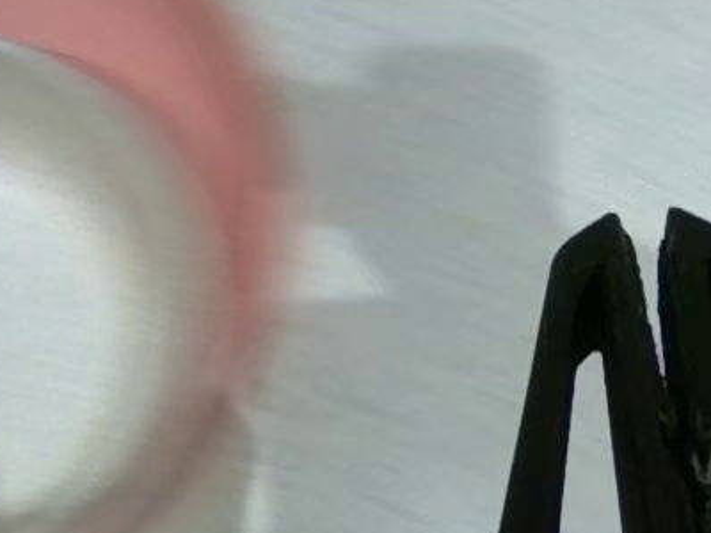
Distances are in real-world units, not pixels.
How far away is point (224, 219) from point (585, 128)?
0.328 ft

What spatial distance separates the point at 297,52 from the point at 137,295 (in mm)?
77

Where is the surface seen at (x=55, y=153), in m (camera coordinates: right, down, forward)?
(-0.069, -0.026, 0.294)

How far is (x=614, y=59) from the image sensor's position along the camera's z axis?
0.323 m

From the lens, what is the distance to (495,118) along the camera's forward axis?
1.034 feet

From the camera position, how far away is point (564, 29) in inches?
12.76

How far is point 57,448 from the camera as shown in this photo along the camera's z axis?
0.284 metres

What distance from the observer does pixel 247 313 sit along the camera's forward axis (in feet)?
0.974

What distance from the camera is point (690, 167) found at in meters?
0.315

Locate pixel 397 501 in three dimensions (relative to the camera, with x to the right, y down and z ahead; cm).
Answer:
(1.1, 5.8, 28.6)

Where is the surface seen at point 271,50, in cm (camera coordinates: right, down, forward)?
(-2.1, -5.7, 31.6)

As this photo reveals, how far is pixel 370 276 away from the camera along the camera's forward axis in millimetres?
301

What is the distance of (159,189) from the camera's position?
297 mm

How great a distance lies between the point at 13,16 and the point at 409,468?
15.1cm

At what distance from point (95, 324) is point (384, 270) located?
0.071m

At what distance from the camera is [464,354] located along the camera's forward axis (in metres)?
0.297
